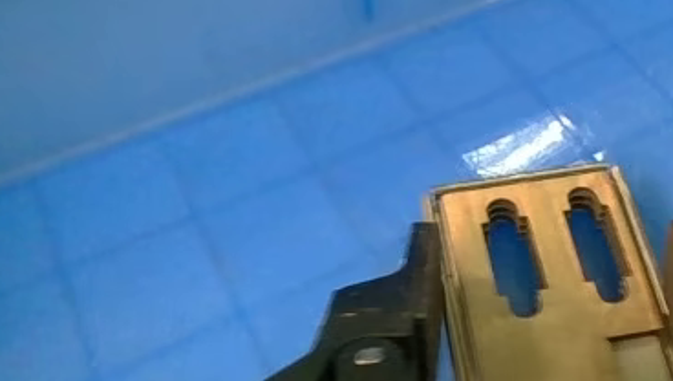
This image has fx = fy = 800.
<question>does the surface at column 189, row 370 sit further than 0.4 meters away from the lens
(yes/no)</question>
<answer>no</answer>
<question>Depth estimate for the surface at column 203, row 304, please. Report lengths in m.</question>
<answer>Approximately 0.223 meters.</answer>
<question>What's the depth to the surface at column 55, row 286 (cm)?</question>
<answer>The depth is 23.6 centimeters.</answer>
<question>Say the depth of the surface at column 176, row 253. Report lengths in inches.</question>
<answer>The camera is 9.3 inches from the surface at column 176, row 253.</answer>
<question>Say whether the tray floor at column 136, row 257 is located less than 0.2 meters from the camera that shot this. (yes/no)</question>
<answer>no</answer>
